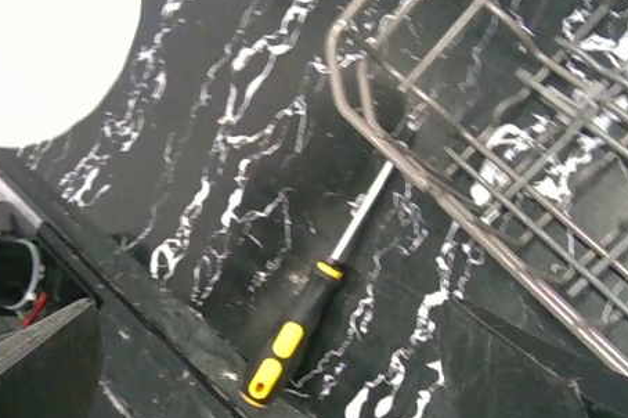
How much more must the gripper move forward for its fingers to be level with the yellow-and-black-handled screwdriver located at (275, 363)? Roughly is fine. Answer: 4 inches
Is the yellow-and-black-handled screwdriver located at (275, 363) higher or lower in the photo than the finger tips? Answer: lower
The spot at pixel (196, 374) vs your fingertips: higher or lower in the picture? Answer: lower
